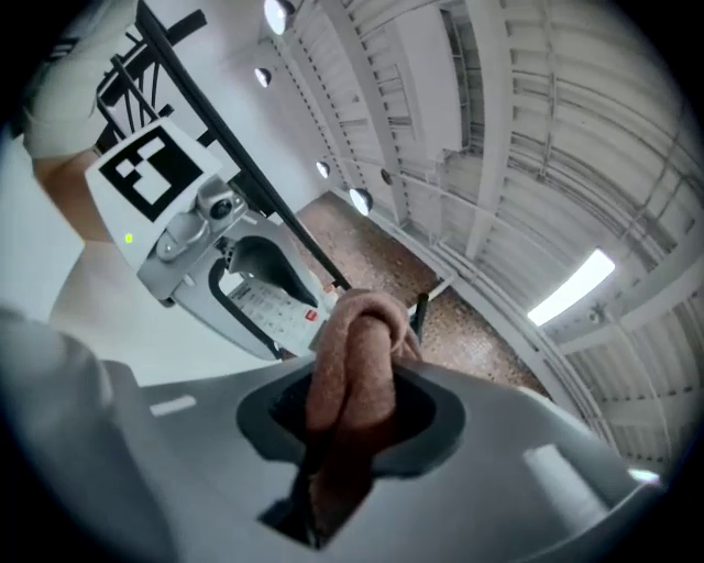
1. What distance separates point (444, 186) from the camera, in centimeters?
Roughly 200.5 cm from the viewpoint.
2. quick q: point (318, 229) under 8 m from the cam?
yes
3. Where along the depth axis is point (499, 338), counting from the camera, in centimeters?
I'd estimate 194.7 cm.
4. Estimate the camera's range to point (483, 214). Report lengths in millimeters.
Around 1598 mm.
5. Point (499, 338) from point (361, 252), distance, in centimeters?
315.6 cm
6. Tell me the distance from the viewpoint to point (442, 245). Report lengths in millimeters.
2583 mm, roughly.
